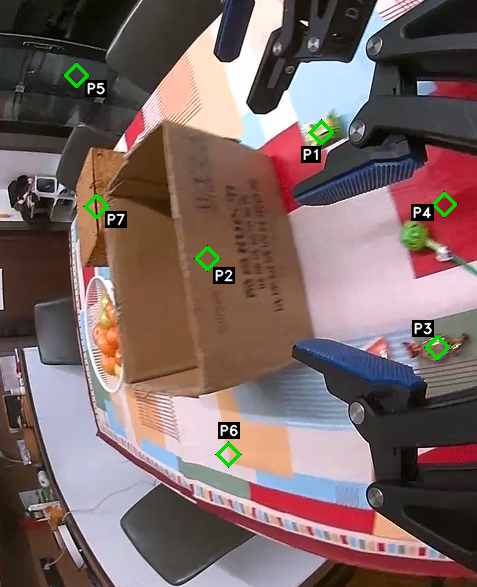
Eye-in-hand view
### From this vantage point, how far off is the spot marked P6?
0.43 m

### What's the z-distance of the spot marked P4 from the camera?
0.20 m

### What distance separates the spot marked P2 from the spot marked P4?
0.20 m

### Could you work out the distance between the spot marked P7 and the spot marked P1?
0.47 m

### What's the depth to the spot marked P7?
0.55 m

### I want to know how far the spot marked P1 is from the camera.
0.26 m

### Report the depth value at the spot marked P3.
0.20 m

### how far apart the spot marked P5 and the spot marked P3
1.83 m

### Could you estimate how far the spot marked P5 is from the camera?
1.14 m

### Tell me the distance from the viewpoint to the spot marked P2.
0.23 m

